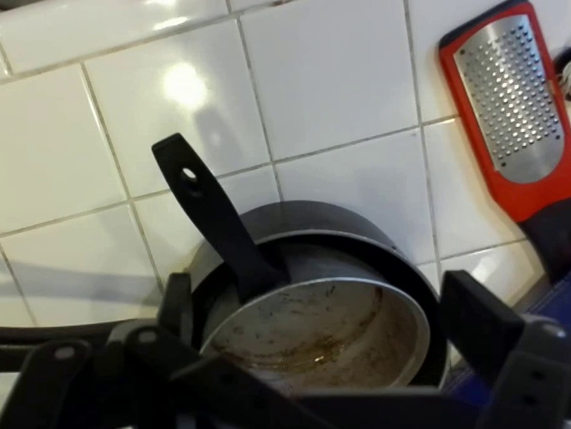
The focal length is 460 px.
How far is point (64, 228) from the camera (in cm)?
36.2
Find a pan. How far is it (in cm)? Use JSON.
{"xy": [317, 338], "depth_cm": 38.4}
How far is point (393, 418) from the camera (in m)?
0.09
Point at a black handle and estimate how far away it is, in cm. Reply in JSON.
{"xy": [217, 222], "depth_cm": 23.6}
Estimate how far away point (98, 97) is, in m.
0.33
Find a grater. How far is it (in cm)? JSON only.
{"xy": [516, 114], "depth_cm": 32.9}
